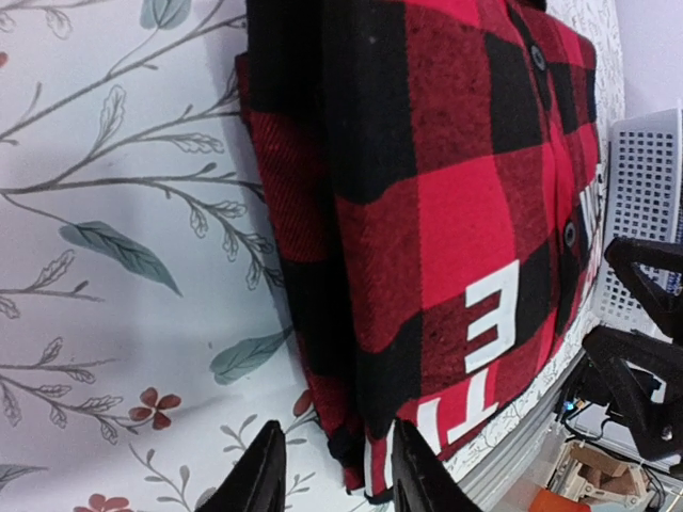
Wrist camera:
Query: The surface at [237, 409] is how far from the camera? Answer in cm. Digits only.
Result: 10.8
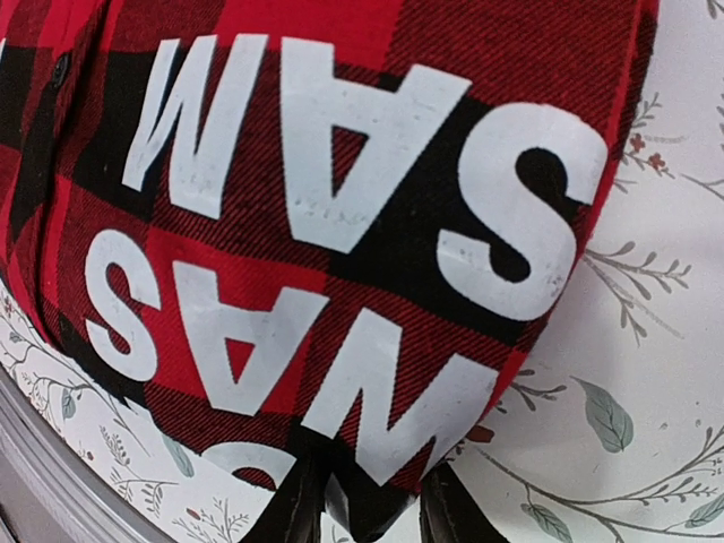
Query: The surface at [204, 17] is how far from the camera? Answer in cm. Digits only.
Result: 6.5
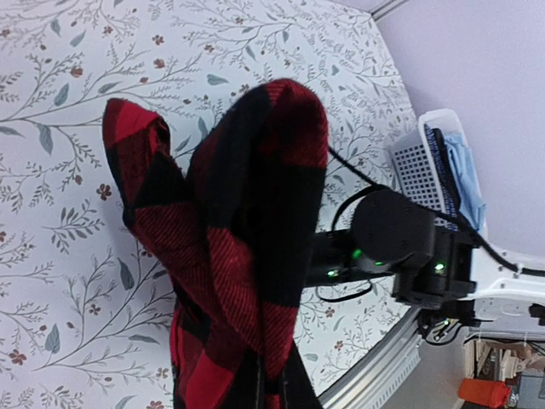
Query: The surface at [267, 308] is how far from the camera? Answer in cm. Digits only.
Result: 7.9
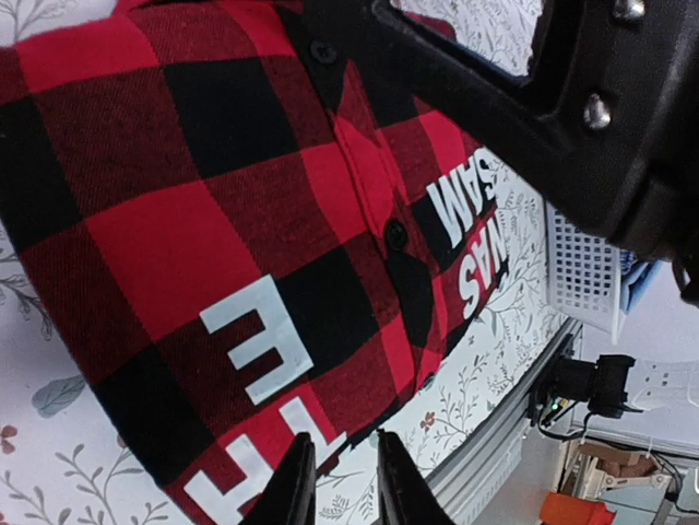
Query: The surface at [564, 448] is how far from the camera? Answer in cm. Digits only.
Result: 67.3
